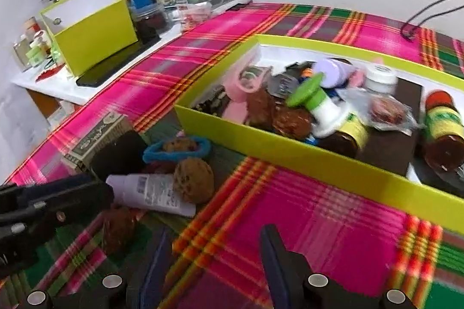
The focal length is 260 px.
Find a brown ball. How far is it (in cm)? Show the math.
Pixel: (193, 181)
Opposite edges: (194, 157), (194, 203)
Size in pixels = 203 − 157 = 46 px
True size ≈ 3.1 cm
Depth = focal length × true size ÷ size in pixels = 260 × 3.1 ÷ 46 = 17.5 cm
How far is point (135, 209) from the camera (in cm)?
19.7
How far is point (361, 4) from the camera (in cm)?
44.9
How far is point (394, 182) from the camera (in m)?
0.130
